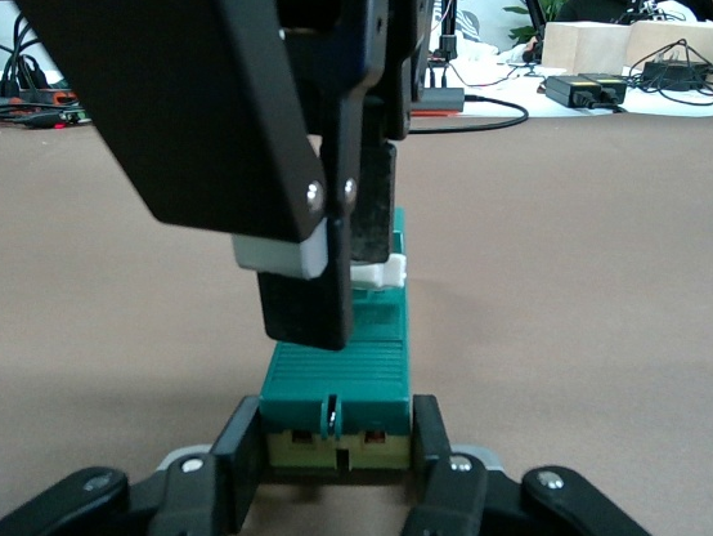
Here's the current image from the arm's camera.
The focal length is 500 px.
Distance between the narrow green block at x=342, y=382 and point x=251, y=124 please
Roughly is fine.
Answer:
9 cm
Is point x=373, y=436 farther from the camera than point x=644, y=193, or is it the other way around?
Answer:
Point x=644, y=193
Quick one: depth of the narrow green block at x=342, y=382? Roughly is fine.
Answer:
15 cm
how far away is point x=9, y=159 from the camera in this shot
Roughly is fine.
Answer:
50 cm
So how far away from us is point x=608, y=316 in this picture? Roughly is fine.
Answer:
22 cm
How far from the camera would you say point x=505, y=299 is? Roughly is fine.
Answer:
24 cm
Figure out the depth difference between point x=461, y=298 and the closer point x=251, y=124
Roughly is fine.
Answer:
16 cm
